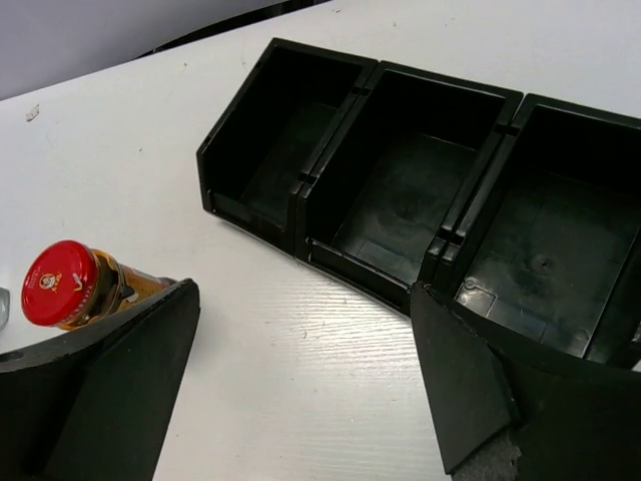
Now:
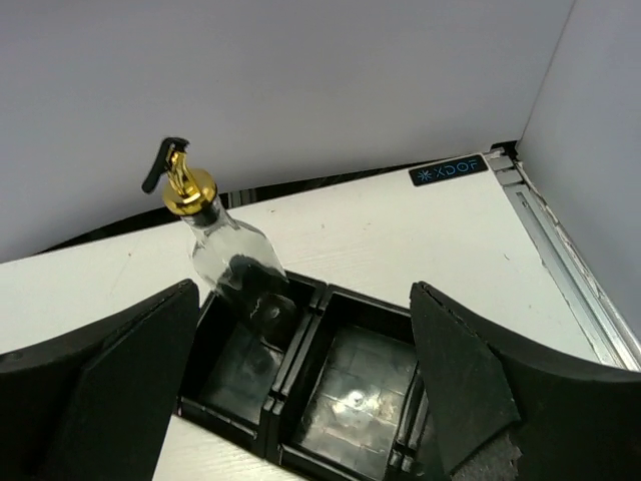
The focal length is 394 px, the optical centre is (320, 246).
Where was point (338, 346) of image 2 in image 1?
[392, 153]
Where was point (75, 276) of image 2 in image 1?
[136, 88]
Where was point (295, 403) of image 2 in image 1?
[331, 197]
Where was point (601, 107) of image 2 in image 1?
out of view
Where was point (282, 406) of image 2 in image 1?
[311, 189]
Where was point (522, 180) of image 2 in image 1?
out of view
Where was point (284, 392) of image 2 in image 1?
[315, 175]
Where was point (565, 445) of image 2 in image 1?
on the gripper
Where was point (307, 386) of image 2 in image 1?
[348, 185]
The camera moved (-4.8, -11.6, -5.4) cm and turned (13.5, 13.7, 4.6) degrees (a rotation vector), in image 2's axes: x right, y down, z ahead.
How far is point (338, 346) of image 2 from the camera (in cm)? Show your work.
In image 1: (392, 153)
Lens distortion: small
Without the rotation = (392, 153) rotated by (-13.5, -13.7, -4.6) degrees = (292, 247)
Disparity in y = 247 − 346 = -99 px
Pixels from centre = 247 − 246 = 1 px
Depth = (focal length × move down − pixels from centre × move ahead) / disparity = (394 × (-11.6) − 1 × (-5.4)) / (-99) = (-4570.4 − (-5.4)) / (-99) = -4565 / (-99) = 46.1 cm
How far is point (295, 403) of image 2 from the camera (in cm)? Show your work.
In image 1: (331, 197)
Lens distortion: small
Without the rotation = (331, 197) rotated by (-13.5, -13.7, -4.6) degrees = (235, 294)
Disparity in y = 294 − 403 = -109 px
Pixels from centre = 294 − 246 = 48 px
Depth = (focal length × move down − pixels from centre × move ahead) / disparity = (394 × (-11.6) − 48 × (-5.4)) / (-109) = (-4570.4 − (-259.2)) / (-109) = -4311.2 / (-109) = 39.6 cm
